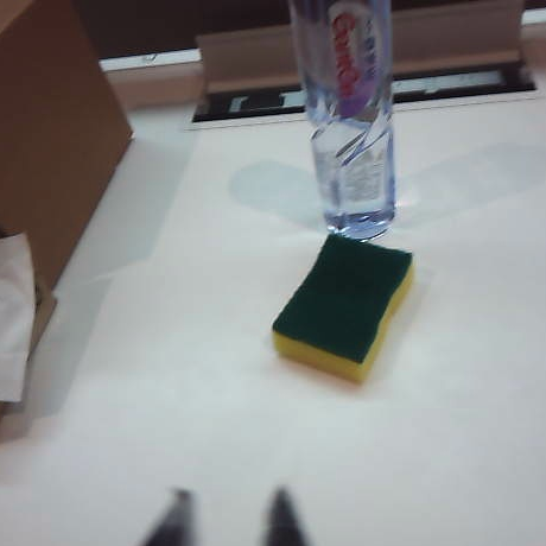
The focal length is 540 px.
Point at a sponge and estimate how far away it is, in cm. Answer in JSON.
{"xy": [345, 298], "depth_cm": 38.7}
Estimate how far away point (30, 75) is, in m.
0.446
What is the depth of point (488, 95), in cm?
56.2
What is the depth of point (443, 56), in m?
0.619
